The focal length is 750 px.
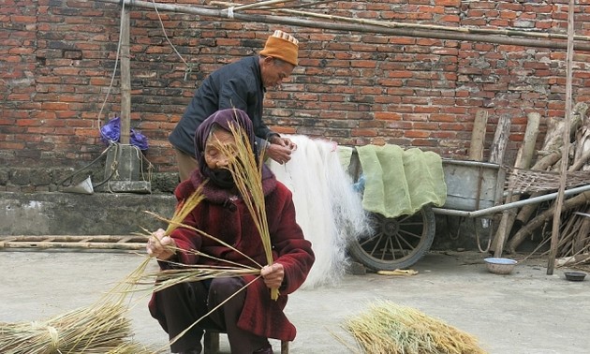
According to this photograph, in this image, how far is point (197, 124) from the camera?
15.4ft

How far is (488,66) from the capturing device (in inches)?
273

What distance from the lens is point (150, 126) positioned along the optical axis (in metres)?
7.00

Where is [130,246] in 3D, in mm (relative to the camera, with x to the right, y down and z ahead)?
(-1387, 589, 6320)

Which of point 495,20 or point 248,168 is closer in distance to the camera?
point 248,168

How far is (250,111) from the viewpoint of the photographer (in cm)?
456

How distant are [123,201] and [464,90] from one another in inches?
129

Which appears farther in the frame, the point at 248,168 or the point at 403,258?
the point at 403,258

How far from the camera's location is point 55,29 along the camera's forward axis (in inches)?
273

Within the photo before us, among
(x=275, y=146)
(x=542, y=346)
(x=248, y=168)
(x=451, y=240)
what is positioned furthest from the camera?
(x=451, y=240)

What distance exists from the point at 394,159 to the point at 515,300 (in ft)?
4.65

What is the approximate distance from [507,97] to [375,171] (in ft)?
6.75

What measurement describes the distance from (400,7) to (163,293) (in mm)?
4659

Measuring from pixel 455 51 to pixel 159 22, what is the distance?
274 cm

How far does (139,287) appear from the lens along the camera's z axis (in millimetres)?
4438

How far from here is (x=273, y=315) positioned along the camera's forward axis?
2.95m

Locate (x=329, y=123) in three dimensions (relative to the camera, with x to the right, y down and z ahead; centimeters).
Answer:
(32, -50, 698)

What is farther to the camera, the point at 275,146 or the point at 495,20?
the point at 495,20

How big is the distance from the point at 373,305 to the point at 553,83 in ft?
13.7

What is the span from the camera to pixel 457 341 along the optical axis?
3186 millimetres

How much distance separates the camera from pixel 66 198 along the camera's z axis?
262 inches

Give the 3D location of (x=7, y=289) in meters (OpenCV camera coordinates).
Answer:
(-1.87, 0.73, 4.86)

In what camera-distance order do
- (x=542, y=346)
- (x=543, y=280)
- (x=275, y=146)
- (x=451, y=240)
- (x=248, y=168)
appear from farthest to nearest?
(x=451, y=240), (x=543, y=280), (x=275, y=146), (x=542, y=346), (x=248, y=168)
